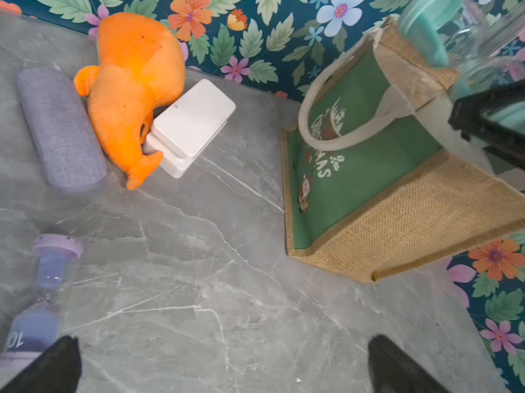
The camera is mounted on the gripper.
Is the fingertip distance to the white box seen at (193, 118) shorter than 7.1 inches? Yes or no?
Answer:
No
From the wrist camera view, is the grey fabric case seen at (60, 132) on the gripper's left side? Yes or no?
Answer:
Yes
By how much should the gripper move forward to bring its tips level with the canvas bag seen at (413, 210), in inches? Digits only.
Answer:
8.5
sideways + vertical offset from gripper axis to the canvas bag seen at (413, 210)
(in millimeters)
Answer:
right 205; down 85
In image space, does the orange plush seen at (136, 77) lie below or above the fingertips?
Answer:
Above
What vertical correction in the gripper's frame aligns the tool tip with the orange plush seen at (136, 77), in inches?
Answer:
up 1.3
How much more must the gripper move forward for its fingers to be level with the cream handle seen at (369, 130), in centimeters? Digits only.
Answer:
25.3
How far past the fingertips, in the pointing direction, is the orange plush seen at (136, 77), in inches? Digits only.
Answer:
12.3
